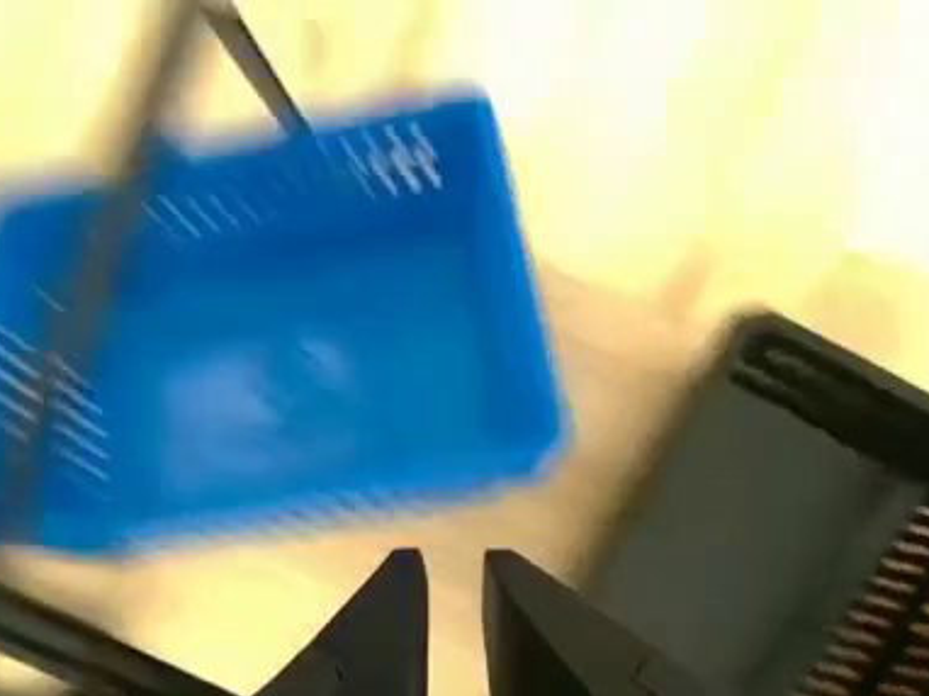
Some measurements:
Input: Would you need to add to the black basket @ (828, 556)'s x-coordinate to reach the centre's x?
Output: no
Input: Which side edge of the image, left or right, would the black basket @ (828, 556) reach if pushed sideways along the longest route out?
Output: left
Input: If I poke the blue basket @ (322, 378) on its right side, will it slide toward the centre of the photo?
Output: no
